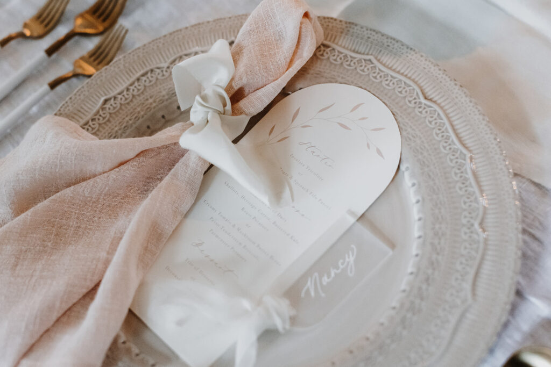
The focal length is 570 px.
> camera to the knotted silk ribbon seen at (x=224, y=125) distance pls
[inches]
The camera is 15.4 inches from the knotted silk ribbon seen at (x=224, y=125).
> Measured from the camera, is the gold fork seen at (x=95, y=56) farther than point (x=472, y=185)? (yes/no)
yes
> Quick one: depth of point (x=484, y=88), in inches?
Around 16.3 inches.
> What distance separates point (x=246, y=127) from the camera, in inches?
Roughly 16.2 inches from the viewpoint.
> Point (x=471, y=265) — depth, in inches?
I'd say 13.3 inches.
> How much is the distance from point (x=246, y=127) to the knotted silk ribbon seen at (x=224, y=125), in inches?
Approximately 1.0 inches.
